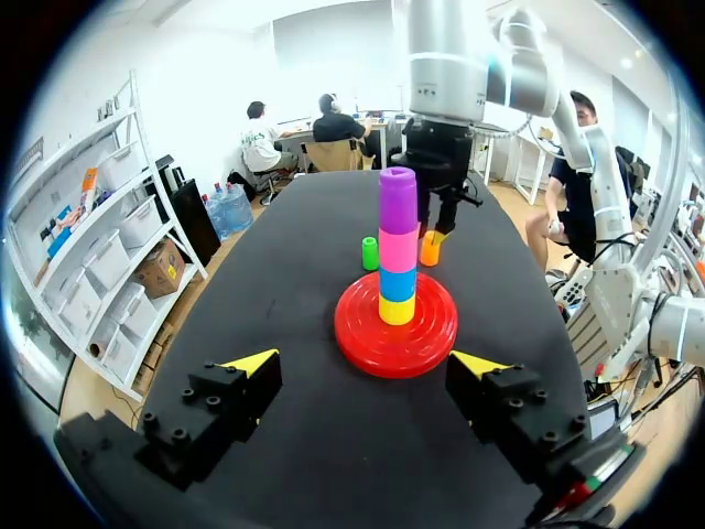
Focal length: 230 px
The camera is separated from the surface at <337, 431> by 8.2in.
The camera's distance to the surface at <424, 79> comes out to 7.1in.
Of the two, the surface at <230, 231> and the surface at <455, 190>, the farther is the surface at <230, 231>.
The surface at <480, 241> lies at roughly 17.5in from the camera.
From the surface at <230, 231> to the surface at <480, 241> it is 81.7in.
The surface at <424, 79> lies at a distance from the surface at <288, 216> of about 19.0in.
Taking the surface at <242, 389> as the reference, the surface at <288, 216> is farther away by 20.3in.
